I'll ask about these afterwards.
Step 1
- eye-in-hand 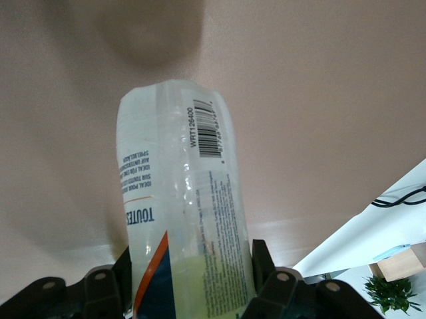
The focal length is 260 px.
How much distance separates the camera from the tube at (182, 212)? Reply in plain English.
It's 120 mm away.
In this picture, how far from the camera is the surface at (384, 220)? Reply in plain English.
The surface at (384, 220) sits about 699 mm away.
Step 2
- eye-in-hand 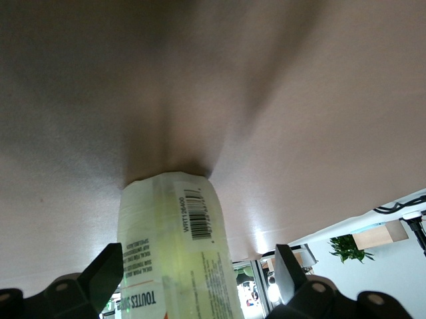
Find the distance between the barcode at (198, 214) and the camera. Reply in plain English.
About 156 mm from the camera.
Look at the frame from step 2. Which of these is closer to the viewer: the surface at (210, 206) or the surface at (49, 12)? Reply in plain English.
The surface at (49, 12), I think.
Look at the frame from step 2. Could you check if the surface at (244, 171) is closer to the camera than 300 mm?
yes
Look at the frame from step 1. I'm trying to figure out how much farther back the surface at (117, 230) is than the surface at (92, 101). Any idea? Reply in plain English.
Around 195 mm deeper.
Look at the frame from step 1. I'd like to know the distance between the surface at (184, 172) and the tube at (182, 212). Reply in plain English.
roughly 19 mm
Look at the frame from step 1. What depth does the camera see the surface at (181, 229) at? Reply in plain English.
Close to 119 mm.
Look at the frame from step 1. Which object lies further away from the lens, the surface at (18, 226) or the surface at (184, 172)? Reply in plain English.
The more distant is the surface at (18, 226).
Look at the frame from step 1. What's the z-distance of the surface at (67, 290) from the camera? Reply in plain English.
That's 108 mm.
